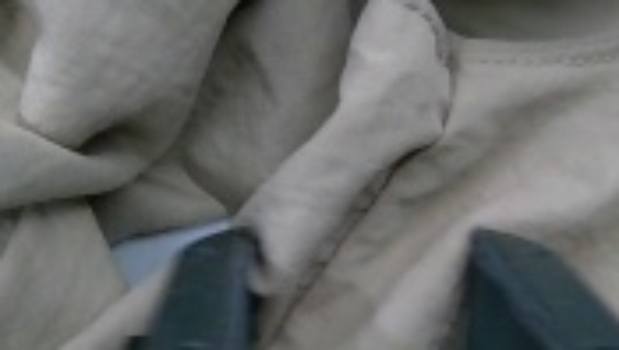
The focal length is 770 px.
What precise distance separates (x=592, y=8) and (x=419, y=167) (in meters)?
0.038

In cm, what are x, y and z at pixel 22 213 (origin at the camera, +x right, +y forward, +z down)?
(-3.6, 9.5, 0.5)

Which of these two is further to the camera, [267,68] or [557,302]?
[267,68]

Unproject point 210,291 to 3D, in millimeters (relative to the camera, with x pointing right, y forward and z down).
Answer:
(-11, 83, 13)

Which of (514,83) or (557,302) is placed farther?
(514,83)

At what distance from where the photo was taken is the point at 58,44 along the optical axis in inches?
3.59

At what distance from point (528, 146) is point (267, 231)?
1.47 inches

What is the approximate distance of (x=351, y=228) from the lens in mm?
98

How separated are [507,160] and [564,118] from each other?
1.1cm

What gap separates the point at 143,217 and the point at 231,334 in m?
0.033

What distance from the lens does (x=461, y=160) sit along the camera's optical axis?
0.101m

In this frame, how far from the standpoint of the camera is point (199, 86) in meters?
0.106

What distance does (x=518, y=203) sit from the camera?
9.8 cm

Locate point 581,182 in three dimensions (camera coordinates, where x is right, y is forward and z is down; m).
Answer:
(0.035, 0.099, 0.001)

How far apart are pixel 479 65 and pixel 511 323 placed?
0.141ft

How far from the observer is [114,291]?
0.316 feet

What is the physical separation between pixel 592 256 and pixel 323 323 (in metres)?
0.035

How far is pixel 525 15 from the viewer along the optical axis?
0.381 ft

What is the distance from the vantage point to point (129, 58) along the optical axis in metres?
0.094

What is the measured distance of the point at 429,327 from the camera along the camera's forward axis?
0.091 m
